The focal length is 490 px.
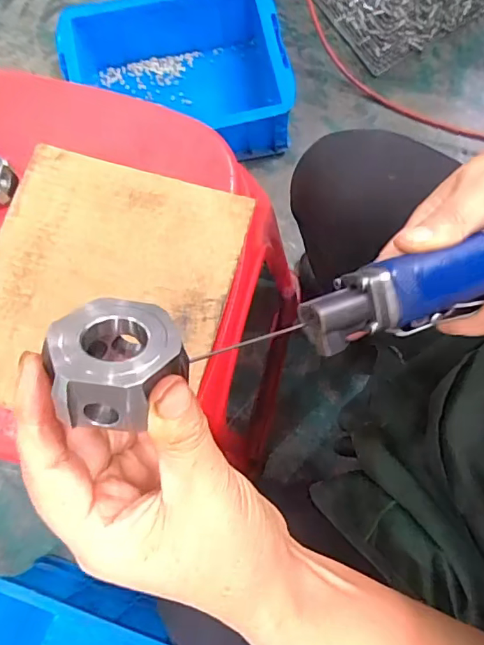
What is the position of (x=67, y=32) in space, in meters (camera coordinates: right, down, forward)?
(-0.288, -0.493, 0.887)

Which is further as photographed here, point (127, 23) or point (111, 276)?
point (127, 23)

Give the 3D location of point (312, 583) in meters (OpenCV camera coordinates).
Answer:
(0.032, 0.117, 0.211)

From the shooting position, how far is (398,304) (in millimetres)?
208

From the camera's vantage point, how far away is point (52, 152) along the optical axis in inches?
15.84

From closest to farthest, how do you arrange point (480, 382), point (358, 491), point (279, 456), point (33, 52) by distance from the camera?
1. point (480, 382)
2. point (358, 491)
3. point (279, 456)
4. point (33, 52)

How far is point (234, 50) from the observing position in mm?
1012

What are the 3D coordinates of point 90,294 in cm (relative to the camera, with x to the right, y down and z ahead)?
(-11.0, -2.0, 37.9)

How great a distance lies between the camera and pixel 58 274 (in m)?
0.382

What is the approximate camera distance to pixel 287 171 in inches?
36.96

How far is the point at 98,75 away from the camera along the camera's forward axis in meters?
1.015

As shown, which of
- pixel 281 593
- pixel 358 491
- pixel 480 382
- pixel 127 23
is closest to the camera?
pixel 281 593

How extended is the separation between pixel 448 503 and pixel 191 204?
31.1 centimetres

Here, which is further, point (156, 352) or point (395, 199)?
point (395, 199)

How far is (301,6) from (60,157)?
87.2 centimetres

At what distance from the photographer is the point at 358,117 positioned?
37.40 inches

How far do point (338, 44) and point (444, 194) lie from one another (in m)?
0.900

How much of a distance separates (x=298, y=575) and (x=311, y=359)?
646 mm

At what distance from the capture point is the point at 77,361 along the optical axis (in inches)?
6.54

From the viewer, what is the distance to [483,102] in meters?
0.944

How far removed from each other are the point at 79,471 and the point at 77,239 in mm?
241

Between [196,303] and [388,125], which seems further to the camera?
[388,125]

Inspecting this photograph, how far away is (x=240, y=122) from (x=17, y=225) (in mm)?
538
